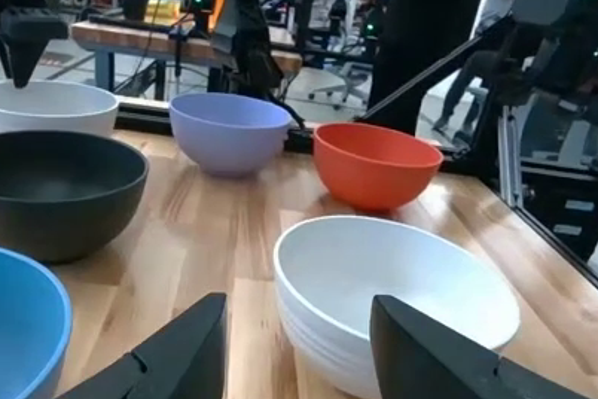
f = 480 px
Q: To slide the black bowl seen at (43,188) toward the centre of the photo, which side of it should I push, right or left?
A: Left
Q: To hide the black bowl seen at (43,188), which half of the photo should you cover, the left or right?
A: Left
